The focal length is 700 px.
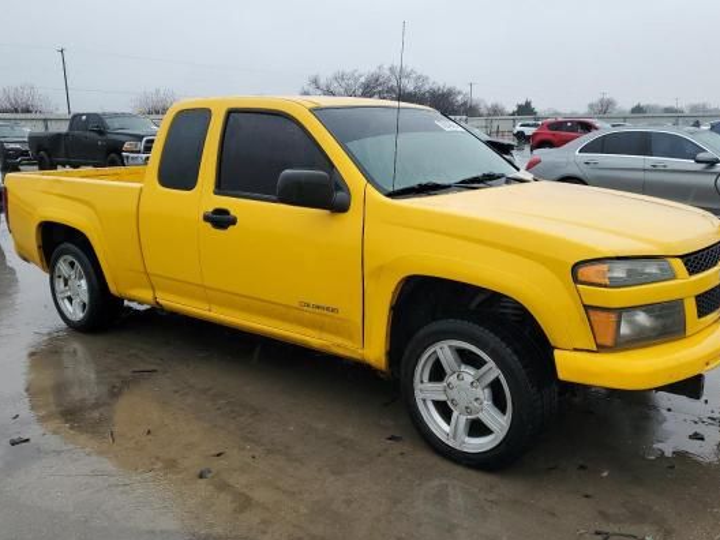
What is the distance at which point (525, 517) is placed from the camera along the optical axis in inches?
123

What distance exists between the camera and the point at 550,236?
10.3 ft

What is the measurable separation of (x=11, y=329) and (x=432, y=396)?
4.14 m

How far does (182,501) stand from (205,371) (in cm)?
169

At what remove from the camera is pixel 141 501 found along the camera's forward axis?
130 inches

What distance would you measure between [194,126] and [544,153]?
7.72 metres

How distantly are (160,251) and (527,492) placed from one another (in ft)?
9.45

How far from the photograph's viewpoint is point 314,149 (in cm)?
406

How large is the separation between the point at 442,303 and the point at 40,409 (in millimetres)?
2594

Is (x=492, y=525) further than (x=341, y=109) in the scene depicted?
No

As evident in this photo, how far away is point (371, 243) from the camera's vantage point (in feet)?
12.0

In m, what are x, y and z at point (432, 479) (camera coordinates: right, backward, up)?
(0.36, -3.45, -1.04)

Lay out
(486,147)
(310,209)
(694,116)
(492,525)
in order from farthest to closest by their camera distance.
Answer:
1. (694,116)
2. (486,147)
3. (310,209)
4. (492,525)

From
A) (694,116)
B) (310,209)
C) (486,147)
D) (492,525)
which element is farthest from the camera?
(694,116)

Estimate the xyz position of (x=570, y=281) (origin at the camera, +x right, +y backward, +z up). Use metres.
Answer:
(0.93, -3.07, -0.05)

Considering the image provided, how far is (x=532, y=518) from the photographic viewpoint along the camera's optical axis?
123 inches

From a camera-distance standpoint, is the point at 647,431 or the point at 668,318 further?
the point at 647,431

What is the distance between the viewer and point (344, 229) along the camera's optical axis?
3789 mm

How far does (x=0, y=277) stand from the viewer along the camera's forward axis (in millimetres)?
8080

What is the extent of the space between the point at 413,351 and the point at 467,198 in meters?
0.86

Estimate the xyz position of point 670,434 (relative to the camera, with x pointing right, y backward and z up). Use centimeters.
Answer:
(177, -395, -94)

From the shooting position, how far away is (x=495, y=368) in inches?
133

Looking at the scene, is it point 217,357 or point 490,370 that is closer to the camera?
point 490,370
